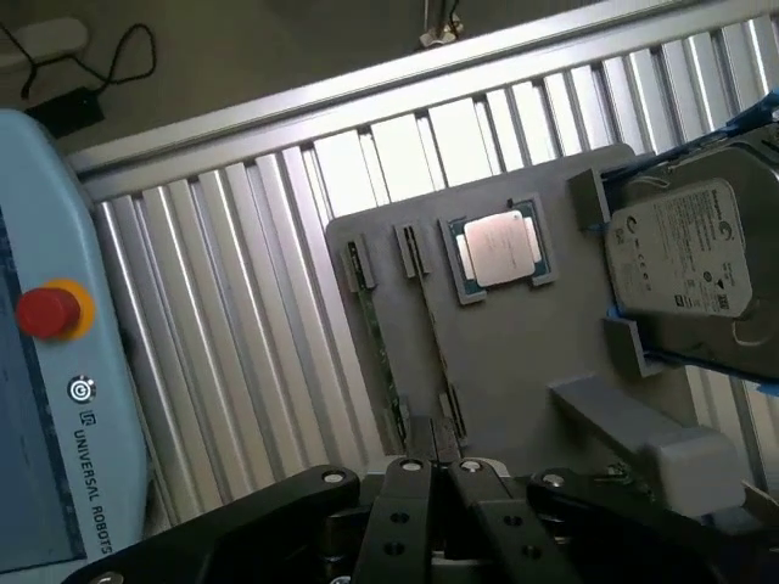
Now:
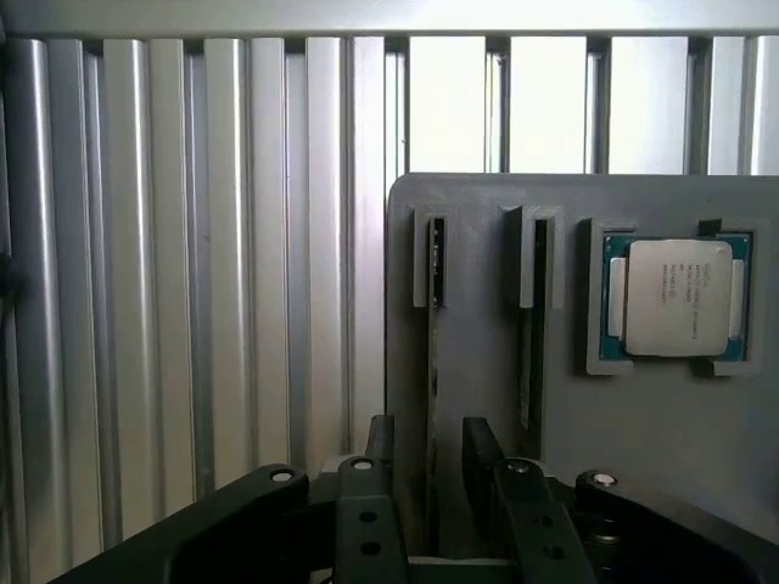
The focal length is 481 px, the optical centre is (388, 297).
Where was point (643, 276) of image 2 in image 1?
[476, 242]
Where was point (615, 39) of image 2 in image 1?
[430, 110]
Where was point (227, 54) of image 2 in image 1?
[213, 180]
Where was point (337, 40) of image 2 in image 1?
[273, 155]
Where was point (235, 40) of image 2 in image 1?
[215, 171]
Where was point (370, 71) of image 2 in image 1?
[296, 167]
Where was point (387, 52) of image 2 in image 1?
[304, 152]
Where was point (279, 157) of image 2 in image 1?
[258, 230]
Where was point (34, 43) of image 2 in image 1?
[105, 204]
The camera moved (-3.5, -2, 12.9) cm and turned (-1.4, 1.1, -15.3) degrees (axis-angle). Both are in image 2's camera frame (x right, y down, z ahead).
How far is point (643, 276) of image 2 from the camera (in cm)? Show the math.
Match in image 1: (476, 242)
Lens distortion: small
With the camera's turn undone = (476, 242) rotated by (1.4, -1.1, 15.3) degrees = (480, 254)
Disparity in x = 480 - 643 = -163 px
Pixels from centre = 480 - 388 = 92 px
Depth = (focal length × move right - pixels from centre × move ahead) / disparity = (481 × (-3.5) - 92 × 12.9) / (-163) = (-1683.5 - 1186.8) / (-163) = -2870.3 / (-163) = 17.6 cm
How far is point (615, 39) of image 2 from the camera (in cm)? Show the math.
Match in image 1: (430, 110)
Lens distortion: small
With the camera's turn undone = (430, 110) rotated by (1.4, -1.1, 15.3) degrees = (471, 114)
Disparity in x = 471 - 615 = -144 px
Pixels from centre = 471 - 388 = 83 px
Depth = (focal length × move right - pixels from centre × move ahead) / disparity = (481 × (-3.5) - 83 × 12.9) / (-144) = (-1683.5 - 1070.7) / (-144) = -2754.2 / (-144) = 19.1 cm
